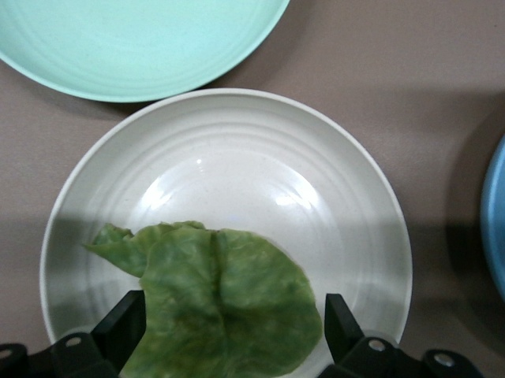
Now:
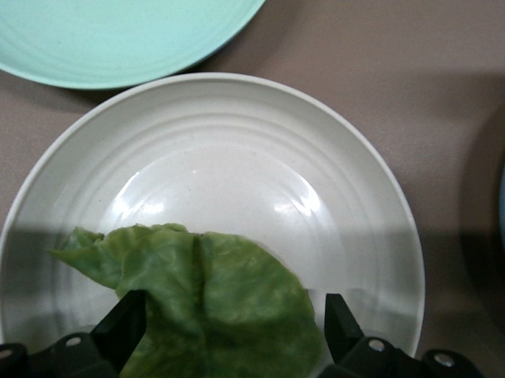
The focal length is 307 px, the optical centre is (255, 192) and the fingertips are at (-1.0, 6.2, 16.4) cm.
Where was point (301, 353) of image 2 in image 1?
[305, 335]
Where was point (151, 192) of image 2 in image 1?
[172, 192]
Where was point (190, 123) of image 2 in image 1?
[207, 131]
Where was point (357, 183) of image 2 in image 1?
[356, 187]
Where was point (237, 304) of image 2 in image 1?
[249, 292]
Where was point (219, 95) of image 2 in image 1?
[235, 108]
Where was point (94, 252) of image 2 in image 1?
[123, 246]
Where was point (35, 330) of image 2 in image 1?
[73, 306]
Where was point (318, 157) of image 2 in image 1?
[321, 163]
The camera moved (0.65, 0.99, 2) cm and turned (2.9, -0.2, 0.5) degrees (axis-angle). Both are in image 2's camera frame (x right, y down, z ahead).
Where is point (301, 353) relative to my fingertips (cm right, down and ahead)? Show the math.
In image 1: (305, 335)
Lens distortion: small
With the camera's turn undone = (305, 335) rotated by (-2.9, 0.2, -0.5) degrees = (309, 354)
Disparity in x = 309 − 301 = 8 px, too small to triangulate
Depth by eye ≈ 15.0 cm
Right of the camera = (x − centre x) × depth / focal length = (301 − 255) × 15.0 / 307 = 2.2 cm
Down from the camera = (y − centre y) × depth / focal length = (353 − 192) × 15.0 / 307 = 7.9 cm
From the fingertips = (right, down, depth) − fingertips = (2.2, 7.9, 15.0) − (-1.0, 6.2, 16.4) = (3.2, 1.7, -1.4) cm
Would closing now pinch that exact spot? maybe
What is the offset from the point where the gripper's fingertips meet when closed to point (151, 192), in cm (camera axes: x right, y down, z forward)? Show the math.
In image 1: (172, 192)
Lens distortion: small
With the camera's turn undone = (172, 192) rotated by (-2.9, 0.2, -0.5) degrees = (173, 208)
Disparity in x = 173 − 151 = 22 px
Pixels from centre = 173 − 255 = -82 px
Depth = (focal length × move right − pixels from centre × move ahead) / disparity = (307 × 0.65 − (-82) × 2) / 22 = (199.55 − (-164)) / 22 = 363.55 / 22 = 16.5 cm
Right of the camera = (x − centre x) × depth / focal length = (151 − 255) × 16.5 / 307 = -5.6 cm
Down from the camera = (y − centre y) × depth / focal length = (192 − 192) × 16.5 / 307 = 0.0 cm
From the fingertips = (right, down, depth) − fingertips = (-5.6, 0.0, 16.5) − (-1.0, 6.2, 16.4) = (-4.6, -6.2, 0.1) cm
Would closing now pinch that exact spot? no
